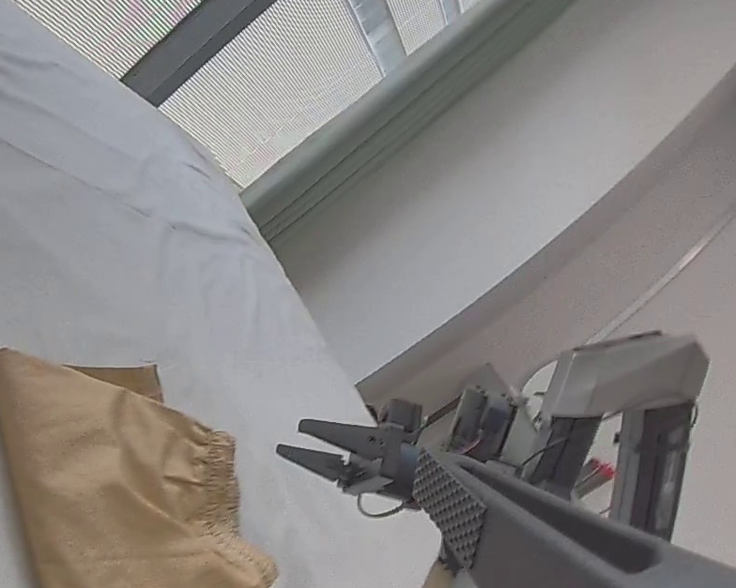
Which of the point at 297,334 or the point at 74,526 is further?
the point at 297,334

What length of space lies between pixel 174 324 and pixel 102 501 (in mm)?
363

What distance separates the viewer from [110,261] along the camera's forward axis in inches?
22.31

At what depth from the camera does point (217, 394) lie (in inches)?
24.71

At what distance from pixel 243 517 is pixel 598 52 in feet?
8.11

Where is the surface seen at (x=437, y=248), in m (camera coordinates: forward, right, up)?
(2.216, 0.308, 0.192)

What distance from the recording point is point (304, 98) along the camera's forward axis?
1.84 m

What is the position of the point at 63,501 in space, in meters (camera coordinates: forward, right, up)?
(0.268, -0.187, -0.146)

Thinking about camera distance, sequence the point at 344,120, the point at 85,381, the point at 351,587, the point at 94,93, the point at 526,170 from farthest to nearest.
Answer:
the point at 526,170
the point at 344,120
the point at 94,93
the point at 351,587
the point at 85,381

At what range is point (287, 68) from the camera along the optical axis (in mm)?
1665

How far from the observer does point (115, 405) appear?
14.63 inches

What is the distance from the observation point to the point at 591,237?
8.645ft

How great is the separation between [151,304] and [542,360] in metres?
2.48

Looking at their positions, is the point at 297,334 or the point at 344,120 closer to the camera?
the point at 297,334

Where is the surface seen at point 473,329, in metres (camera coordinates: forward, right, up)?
(2.620, 0.542, -0.183)

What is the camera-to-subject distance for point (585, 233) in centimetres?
243.9

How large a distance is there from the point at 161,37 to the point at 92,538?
1.51 m

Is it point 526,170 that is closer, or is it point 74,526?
point 74,526

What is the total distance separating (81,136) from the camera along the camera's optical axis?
703 mm

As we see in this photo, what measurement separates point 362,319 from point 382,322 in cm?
8.8

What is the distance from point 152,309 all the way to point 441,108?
1.91 meters

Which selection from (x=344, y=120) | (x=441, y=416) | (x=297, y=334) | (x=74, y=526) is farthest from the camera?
(x=441, y=416)

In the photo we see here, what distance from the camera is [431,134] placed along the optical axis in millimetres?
2267
